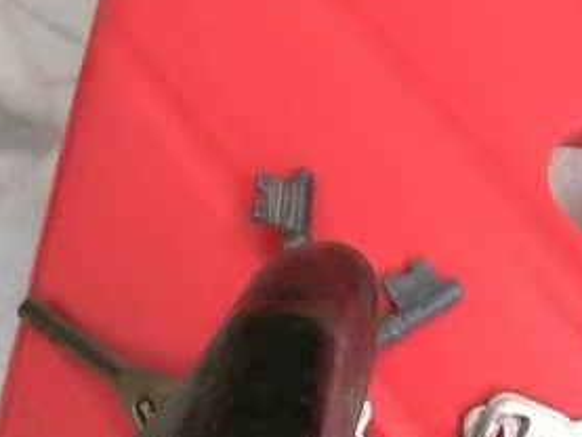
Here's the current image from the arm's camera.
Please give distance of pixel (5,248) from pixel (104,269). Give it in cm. 52.0 cm.
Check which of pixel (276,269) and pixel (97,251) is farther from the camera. Pixel (97,251).
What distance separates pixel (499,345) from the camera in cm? 19.1 cm.
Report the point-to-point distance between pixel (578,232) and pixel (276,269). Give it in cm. 12.6 cm.
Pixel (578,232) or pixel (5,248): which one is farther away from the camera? Pixel (5,248).
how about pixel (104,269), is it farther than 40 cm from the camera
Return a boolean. False
